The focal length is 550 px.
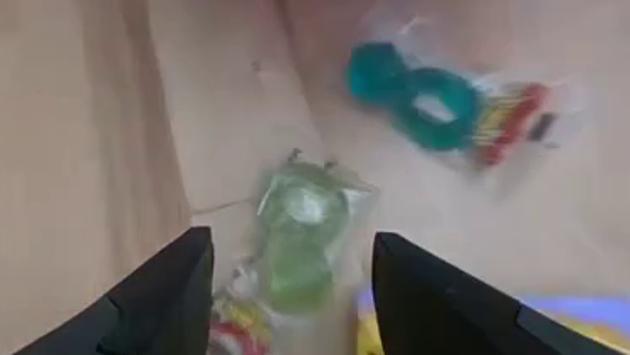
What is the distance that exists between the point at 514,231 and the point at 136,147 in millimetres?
119

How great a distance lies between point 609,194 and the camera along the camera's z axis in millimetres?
172

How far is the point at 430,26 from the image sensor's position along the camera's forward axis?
182mm

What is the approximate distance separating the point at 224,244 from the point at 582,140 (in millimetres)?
113

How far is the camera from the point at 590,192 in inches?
6.76

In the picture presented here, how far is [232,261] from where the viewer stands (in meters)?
0.166

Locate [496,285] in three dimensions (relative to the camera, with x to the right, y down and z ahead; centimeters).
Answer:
(5.2, 3.1, 16.6)

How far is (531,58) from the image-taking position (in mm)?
180

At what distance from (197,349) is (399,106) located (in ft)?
0.362

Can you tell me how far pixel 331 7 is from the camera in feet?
0.600

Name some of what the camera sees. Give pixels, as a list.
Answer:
- blue-green ring candy [430, 105]
- clear wrapper [298, 226]

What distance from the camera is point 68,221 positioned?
0.550 feet

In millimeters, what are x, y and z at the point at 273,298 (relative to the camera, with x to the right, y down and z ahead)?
(-13, 36, 163)

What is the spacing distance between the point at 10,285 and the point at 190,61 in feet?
0.305

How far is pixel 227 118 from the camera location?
0.175 m
